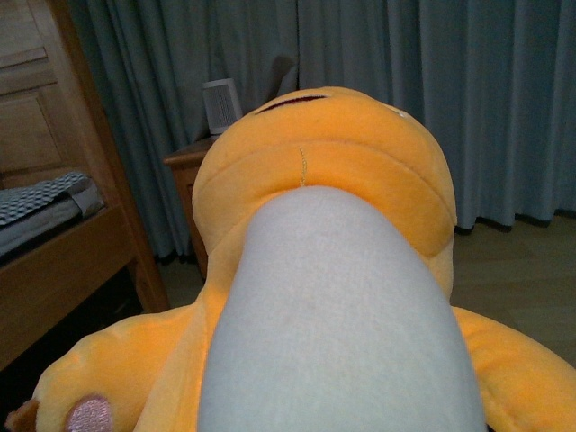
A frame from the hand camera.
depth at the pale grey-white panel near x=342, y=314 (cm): 7.3
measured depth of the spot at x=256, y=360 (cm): 7.0
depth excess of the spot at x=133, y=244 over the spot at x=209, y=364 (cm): 82.4
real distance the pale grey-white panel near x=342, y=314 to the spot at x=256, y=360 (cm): 1.9
